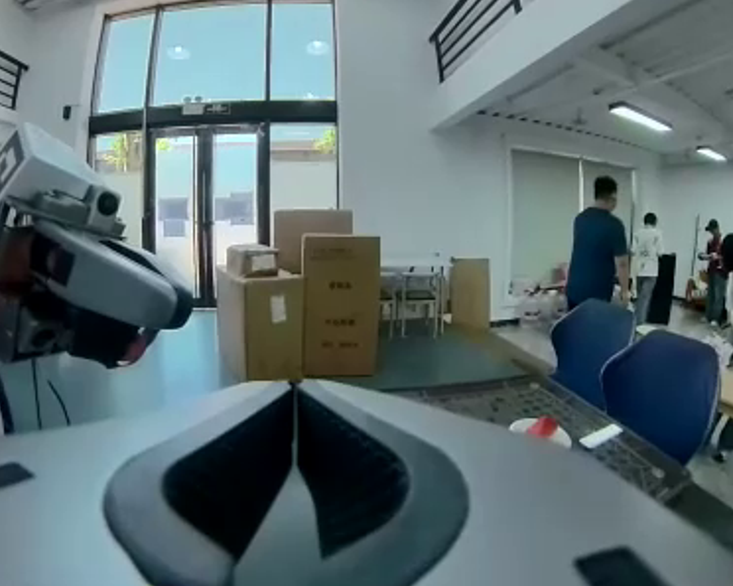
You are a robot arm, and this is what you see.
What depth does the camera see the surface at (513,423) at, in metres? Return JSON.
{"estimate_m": 0.806}

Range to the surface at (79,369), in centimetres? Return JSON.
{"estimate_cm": 183.3}

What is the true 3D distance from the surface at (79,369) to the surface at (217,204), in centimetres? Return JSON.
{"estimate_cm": 260.4}

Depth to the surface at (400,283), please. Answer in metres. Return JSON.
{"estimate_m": 3.398}

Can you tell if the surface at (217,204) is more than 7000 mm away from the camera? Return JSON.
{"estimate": false}

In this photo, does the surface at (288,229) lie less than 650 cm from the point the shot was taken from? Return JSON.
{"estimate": true}

